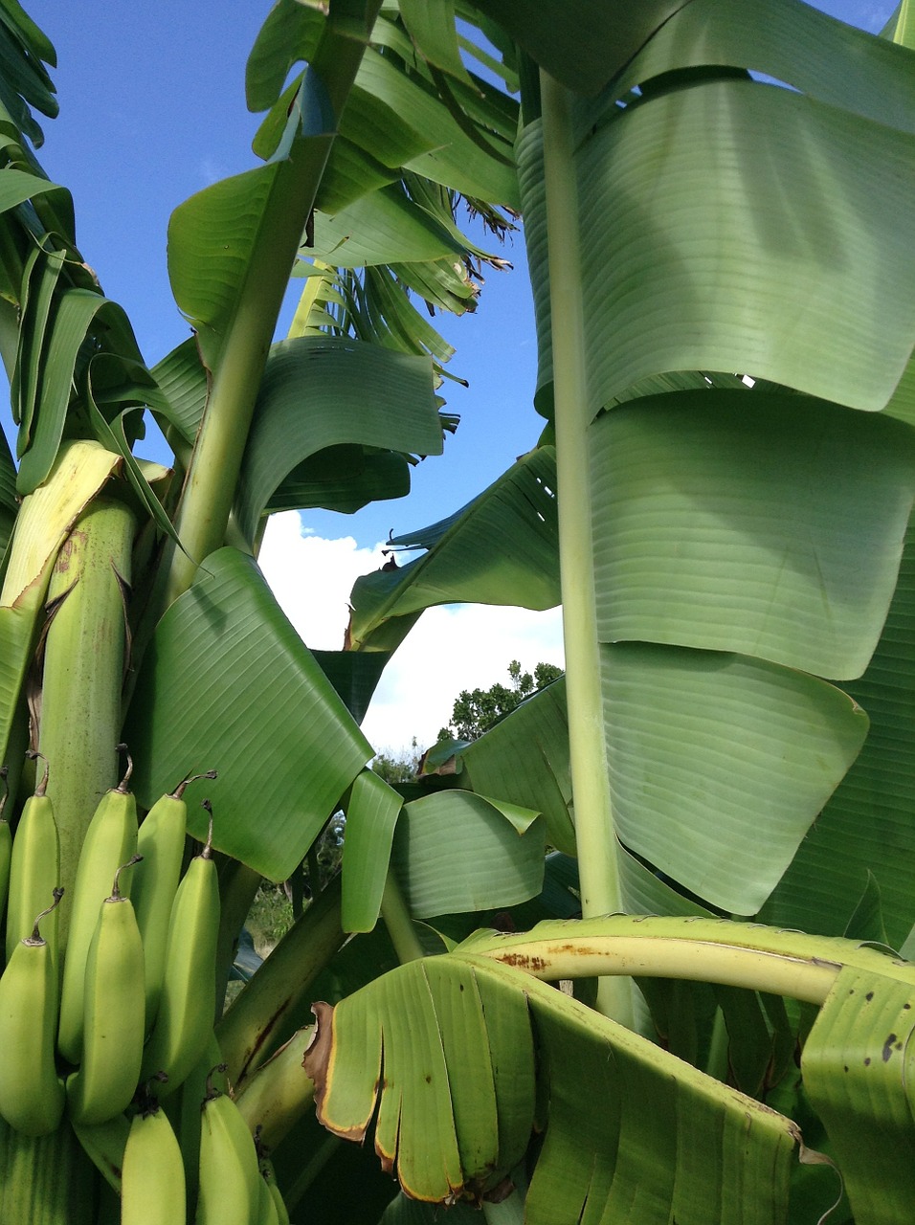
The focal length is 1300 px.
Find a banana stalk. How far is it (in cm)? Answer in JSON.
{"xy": [86, 675], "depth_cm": 85.9}
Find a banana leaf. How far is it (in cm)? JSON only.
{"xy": [243, 720], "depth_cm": 86.3}
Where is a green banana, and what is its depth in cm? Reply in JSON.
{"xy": [90, 900], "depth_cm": 74.2}
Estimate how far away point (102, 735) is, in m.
0.86
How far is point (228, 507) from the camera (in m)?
0.98
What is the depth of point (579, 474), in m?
0.90
